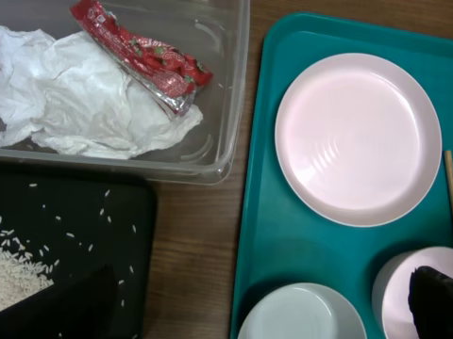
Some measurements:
Input: At what distance from the camera does the teal tray near <298, 248> appear? Reply in plain English.
Output: Looks like 12.8 in.
Input: Which way and how far, horizontally and vertically, to line the fingers up with the white tissue near <68, 102>? Reply in plain English.
Output: Slide 7.1 in to the left and 0.2 in up.
Input: How far must I push the gripper forward so the fingertips line up with the white tissue near <68, 102>? Reply in plain English.
Output: Something like 8.3 in.
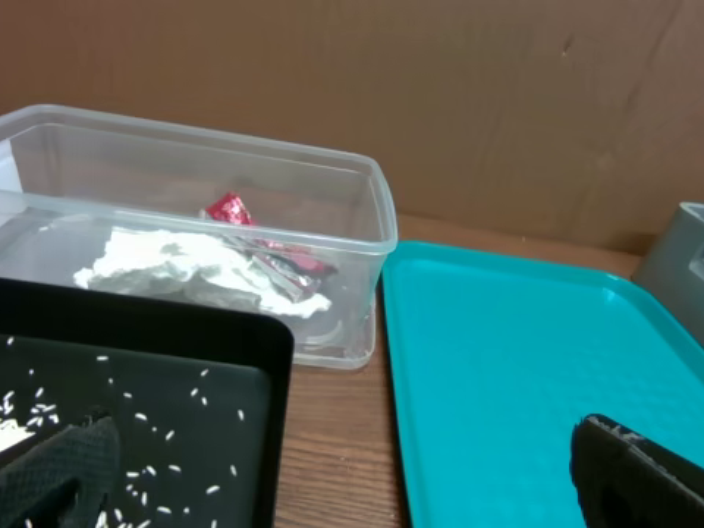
Input: At what distance from the camera does the teal tray near <537, 343> appear? Reply in plain English.
Output: Looks like 16.7 in.
